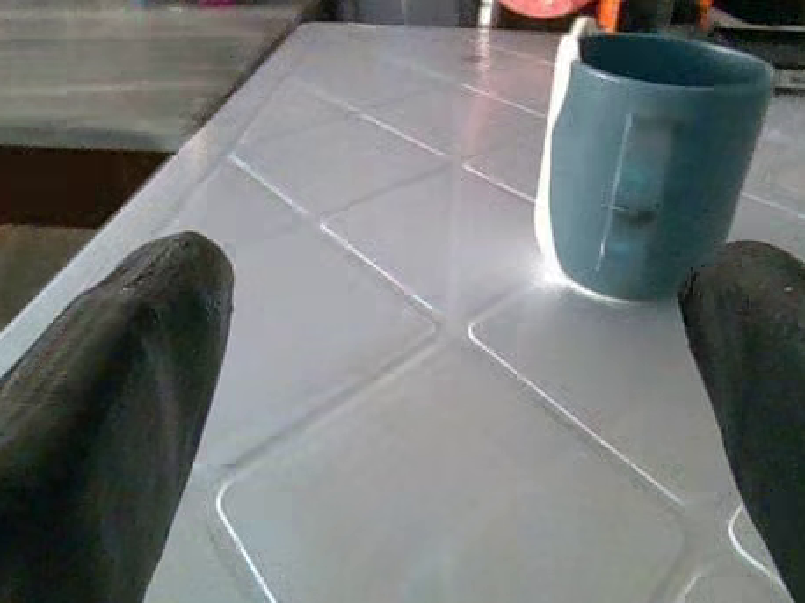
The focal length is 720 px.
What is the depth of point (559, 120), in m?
0.263
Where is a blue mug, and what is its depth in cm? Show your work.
Pixel: (654, 162)
Opposite edges: (544, 152), (744, 181)
Span in pixels = √((744 - 544)² + (181 - 152)²) = 202 px
Physical span ≈ 7.2 cm
Depth = focal length · physical span / span in pixels = 720 · 7.2 / 202 = 25.7 cm
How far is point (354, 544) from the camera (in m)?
0.180
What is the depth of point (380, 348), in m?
0.254
